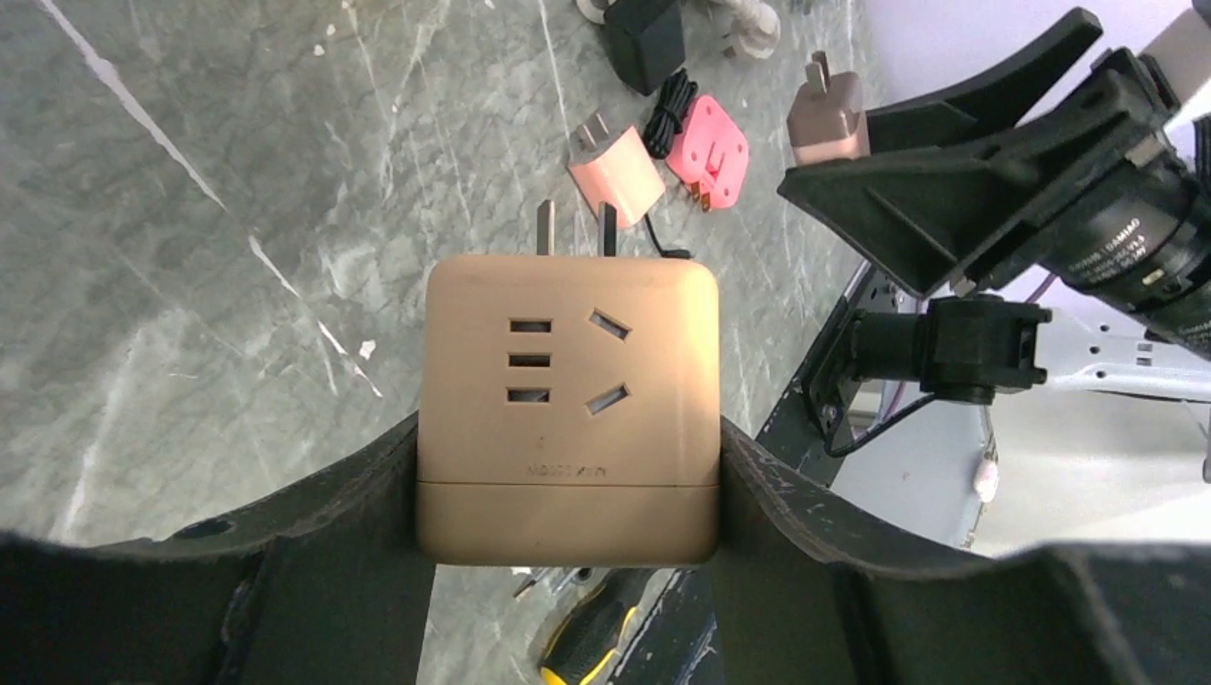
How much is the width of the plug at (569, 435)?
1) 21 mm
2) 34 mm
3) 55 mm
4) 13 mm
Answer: 3)
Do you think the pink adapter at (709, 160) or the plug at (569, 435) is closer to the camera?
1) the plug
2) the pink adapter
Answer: 1)
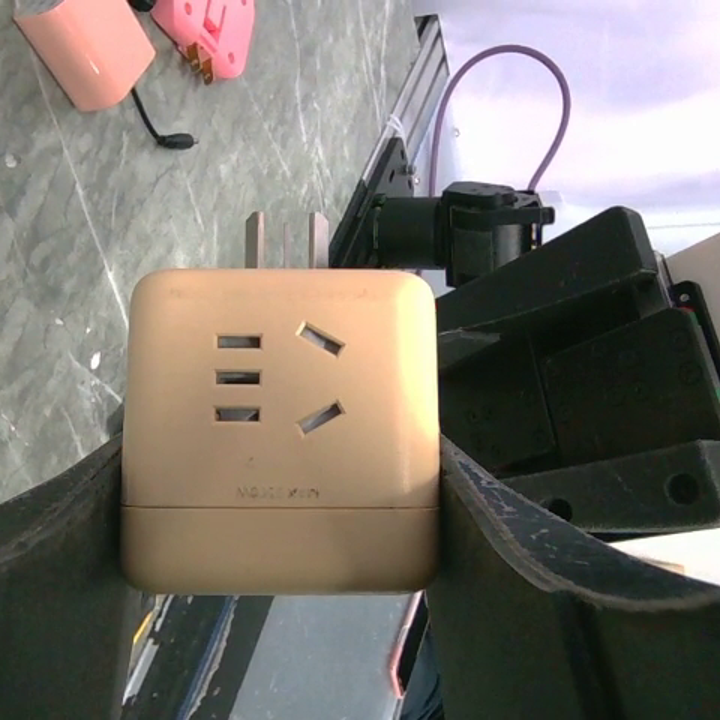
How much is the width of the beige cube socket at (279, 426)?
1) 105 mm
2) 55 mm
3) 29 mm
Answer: 2)
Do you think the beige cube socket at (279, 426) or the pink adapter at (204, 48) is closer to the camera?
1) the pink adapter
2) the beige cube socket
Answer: 2)
